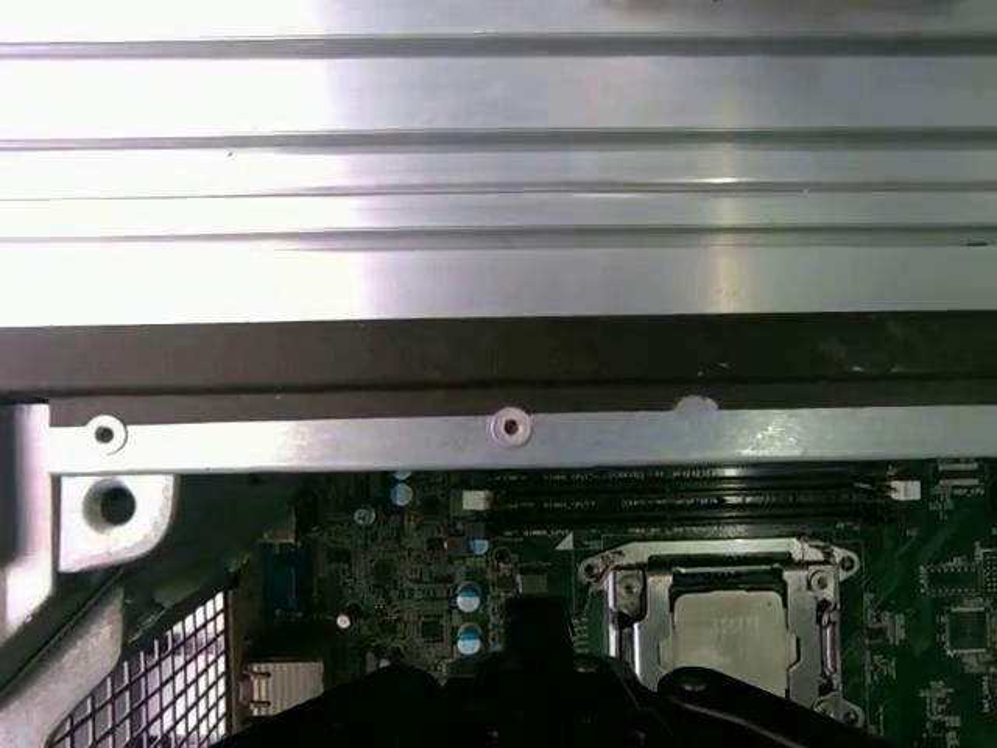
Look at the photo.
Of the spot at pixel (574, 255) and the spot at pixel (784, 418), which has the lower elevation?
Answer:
The spot at pixel (574, 255)
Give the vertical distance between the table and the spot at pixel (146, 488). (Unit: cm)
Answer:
About 17.3 centimetres
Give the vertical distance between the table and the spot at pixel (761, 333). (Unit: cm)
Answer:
About 17.5 centimetres
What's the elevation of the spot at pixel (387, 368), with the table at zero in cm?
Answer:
About 17.5 centimetres
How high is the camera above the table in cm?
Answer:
About 25.0 centimetres
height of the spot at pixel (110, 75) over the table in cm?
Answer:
About 0.0 centimetres
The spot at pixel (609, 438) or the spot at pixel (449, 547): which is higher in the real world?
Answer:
The spot at pixel (609, 438)
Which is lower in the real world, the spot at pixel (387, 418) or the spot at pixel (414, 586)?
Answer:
The spot at pixel (414, 586)
